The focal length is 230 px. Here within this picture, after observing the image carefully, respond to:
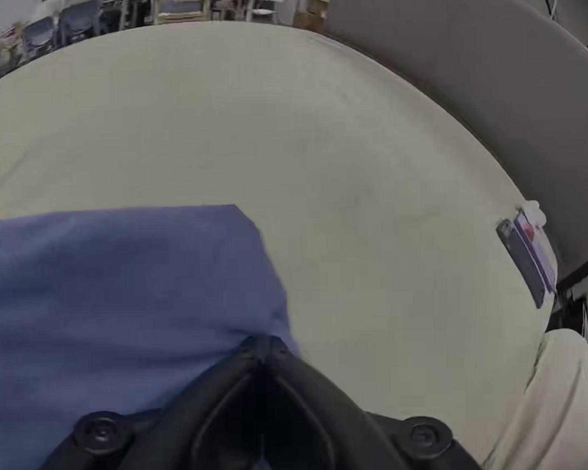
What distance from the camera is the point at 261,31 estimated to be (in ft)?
2.064

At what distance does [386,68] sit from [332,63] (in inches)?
13.83

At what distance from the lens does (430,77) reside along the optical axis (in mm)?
569

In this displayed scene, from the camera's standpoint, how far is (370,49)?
729 mm

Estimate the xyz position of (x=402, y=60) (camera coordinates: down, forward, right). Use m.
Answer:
(-0.615, 0.632, 0.405)

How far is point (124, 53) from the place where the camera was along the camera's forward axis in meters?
0.336

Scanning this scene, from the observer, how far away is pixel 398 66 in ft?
2.165

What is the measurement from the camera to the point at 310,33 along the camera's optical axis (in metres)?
0.800

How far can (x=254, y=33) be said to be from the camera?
0.581 m

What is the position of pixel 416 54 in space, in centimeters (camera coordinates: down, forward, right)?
(-60.1, 57.4, 43.3)

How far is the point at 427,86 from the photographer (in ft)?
1.951

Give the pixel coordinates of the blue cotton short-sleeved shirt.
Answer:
[86, 306]
